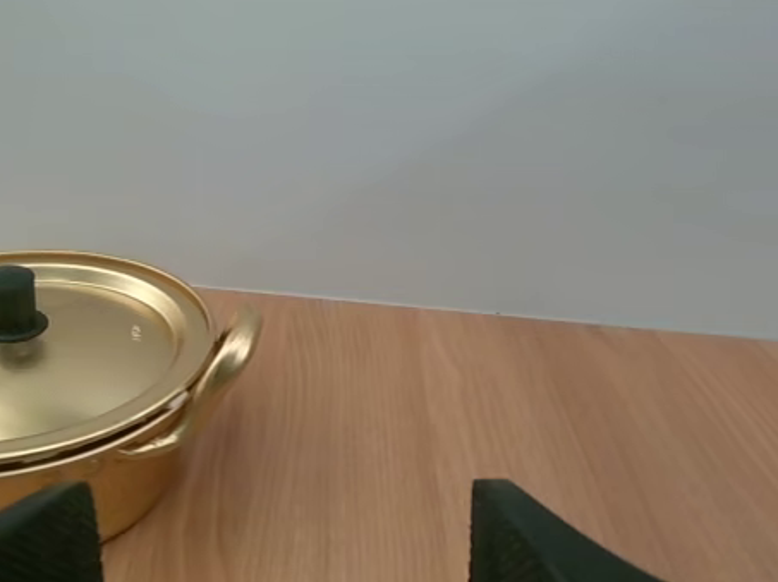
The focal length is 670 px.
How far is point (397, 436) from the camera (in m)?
0.365
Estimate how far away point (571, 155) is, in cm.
44.4
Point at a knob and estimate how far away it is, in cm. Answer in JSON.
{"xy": [12, 316], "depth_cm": 26.6}
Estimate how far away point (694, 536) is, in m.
0.320
